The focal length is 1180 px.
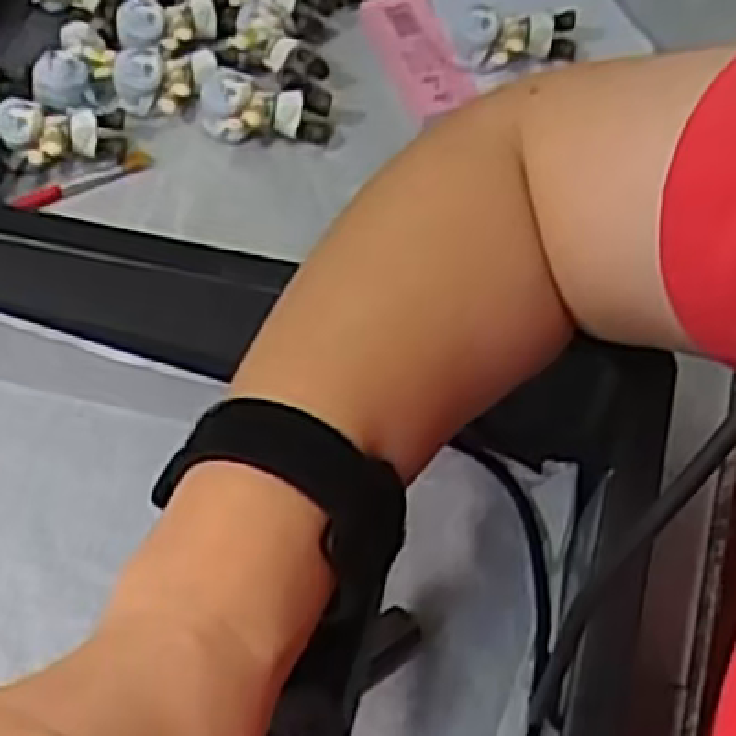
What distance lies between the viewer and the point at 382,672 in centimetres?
41.3

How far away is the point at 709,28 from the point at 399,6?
181 millimetres

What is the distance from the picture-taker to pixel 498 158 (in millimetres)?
348

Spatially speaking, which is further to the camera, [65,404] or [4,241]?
[65,404]

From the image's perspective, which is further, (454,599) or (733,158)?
(454,599)

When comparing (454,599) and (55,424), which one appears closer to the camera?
(454,599)

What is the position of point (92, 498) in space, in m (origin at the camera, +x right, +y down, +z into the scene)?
(-0.107, 0.051, 0.457)

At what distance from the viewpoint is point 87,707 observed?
24.6 centimetres

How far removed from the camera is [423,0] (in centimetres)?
57.6

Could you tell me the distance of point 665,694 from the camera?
414mm

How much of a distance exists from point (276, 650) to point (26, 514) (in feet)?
0.679

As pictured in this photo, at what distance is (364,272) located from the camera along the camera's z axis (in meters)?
0.334

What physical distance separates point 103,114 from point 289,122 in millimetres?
85

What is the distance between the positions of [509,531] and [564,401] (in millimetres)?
62

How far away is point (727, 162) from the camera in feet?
0.963

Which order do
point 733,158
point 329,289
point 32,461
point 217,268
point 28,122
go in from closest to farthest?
point 733,158, point 329,289, point 217,268, point 32,461, point 28,122

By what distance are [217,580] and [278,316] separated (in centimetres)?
8.8

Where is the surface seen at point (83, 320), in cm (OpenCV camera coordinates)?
(-10.9, -1.8, 45.4)

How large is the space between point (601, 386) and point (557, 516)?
0.054m

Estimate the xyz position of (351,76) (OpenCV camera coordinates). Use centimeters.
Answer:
(-0.8, -13.8, 56.8)

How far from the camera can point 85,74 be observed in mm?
564

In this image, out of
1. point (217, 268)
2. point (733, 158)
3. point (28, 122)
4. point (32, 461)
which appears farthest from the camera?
point (28, 122)

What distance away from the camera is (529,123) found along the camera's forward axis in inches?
13.81
